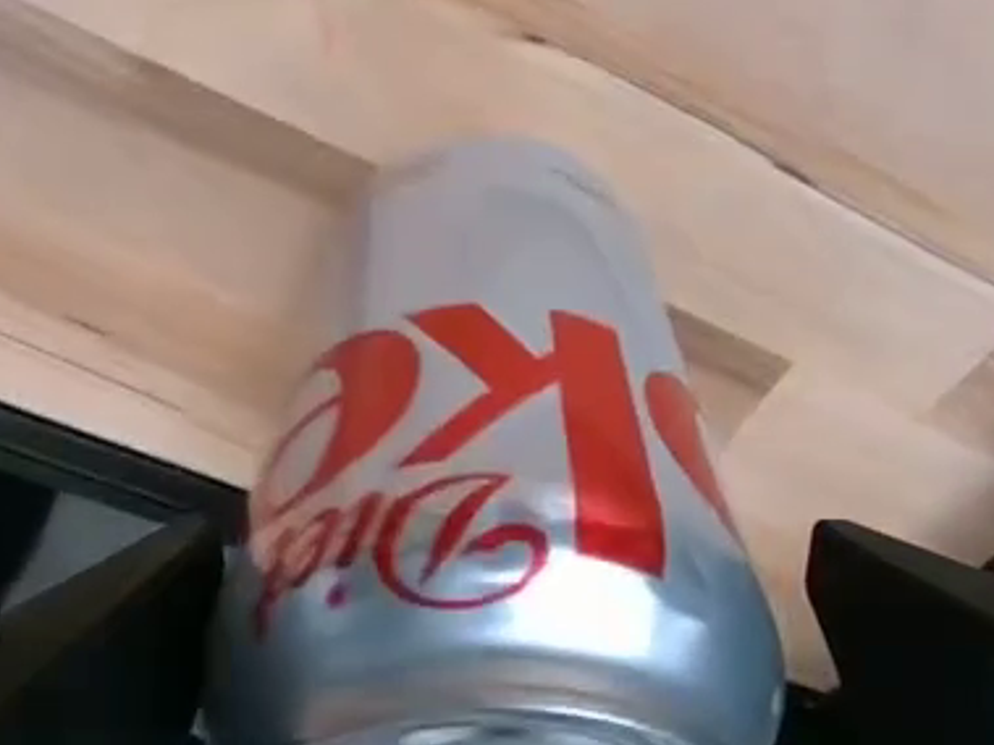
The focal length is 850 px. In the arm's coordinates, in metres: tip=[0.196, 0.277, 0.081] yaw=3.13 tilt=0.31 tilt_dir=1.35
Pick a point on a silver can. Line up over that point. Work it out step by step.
Silver can: at (494, 586)
Where the gripper would land: (541, 549)
Offset right in the image: about -0.005 m
Offset up in the image: about 0.021 m (measured parallel to the ground, though from here the point appears below the landing spot)
Image right, in the arm's axes = (cos(yaw), sin(yaw)) = (cos(3.13), sin(3.13)) = (-1.000, 0.012)
Image up, in the arm's axes = (-sin(yaw), cos(yaw)) = (-0.012, -1.000)
Move = offset right * image right + offset up * image up = -0.005 * (-1.000, 0.012) + 0.021 * (-0.012, -1.000) = (0.005, -0.021) m
New position = tip + move = (0.196, 0.277) + (0.005, -0.021) = (0.201, 0.256) m
Length of the move = sqrt(0.005^2 + (-0.021)^2) = 0.022 m
Already lined up (within 0.02 m)? 0.022 >= 0.02, so no
